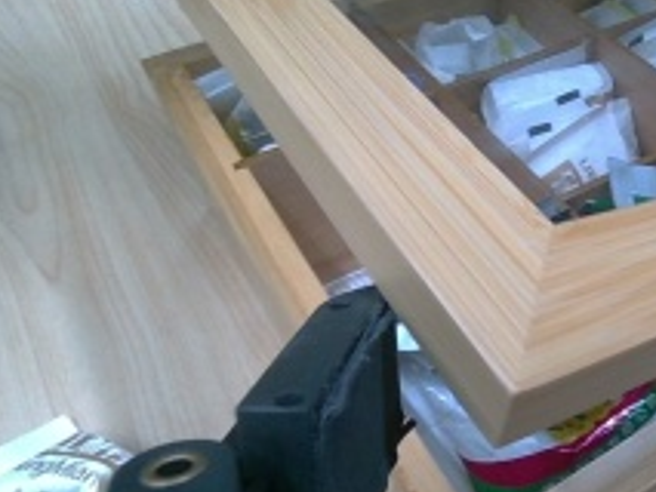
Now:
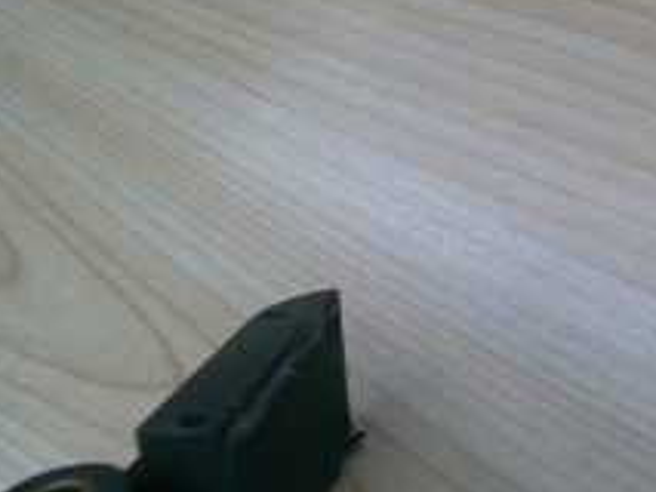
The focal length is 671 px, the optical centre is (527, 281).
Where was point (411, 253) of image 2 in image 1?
out of view
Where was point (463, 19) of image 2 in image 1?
out of view
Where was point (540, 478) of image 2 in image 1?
out of view
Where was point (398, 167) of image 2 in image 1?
out of view
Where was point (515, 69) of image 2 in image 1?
out of view
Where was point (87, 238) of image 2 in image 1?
out of view
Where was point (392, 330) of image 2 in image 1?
out of view
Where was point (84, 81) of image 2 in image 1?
out of view
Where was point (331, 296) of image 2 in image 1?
on the gripper
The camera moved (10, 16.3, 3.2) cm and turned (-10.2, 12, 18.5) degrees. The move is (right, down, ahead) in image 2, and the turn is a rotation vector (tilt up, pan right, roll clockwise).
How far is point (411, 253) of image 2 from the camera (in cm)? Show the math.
Same point in image 1: out of view, so can't triangulate
Depth ≈ 11.9 cm
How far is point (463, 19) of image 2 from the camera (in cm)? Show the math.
Same point in image 1: out of view, so can't triangulate
Depth ≈ 14.9 cm
